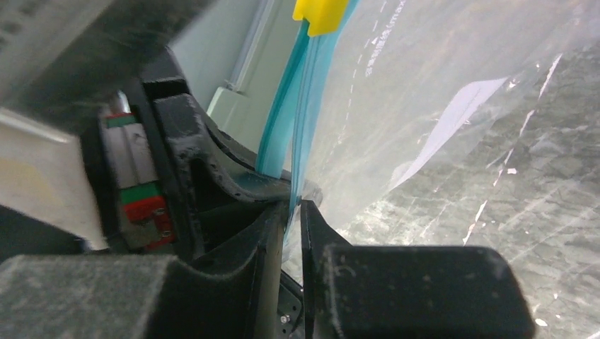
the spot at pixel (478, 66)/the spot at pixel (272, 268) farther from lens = spot at pixel (478, 66)
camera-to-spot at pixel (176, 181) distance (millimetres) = 74
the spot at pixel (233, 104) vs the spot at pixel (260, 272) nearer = spot at pixel (260, 272)
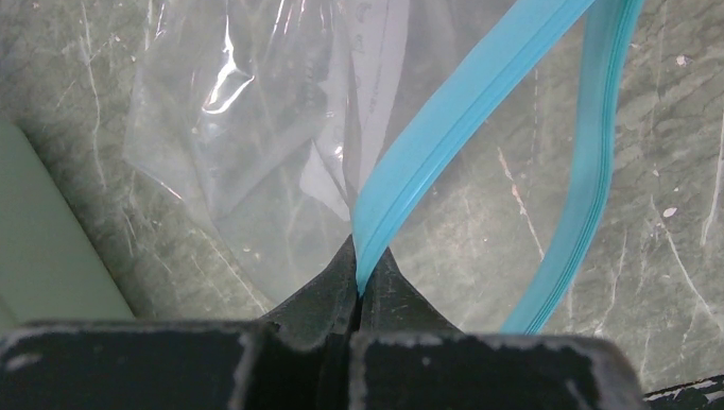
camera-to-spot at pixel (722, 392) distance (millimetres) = 317
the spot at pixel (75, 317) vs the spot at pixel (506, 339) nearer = spot at pixel (506, 339)
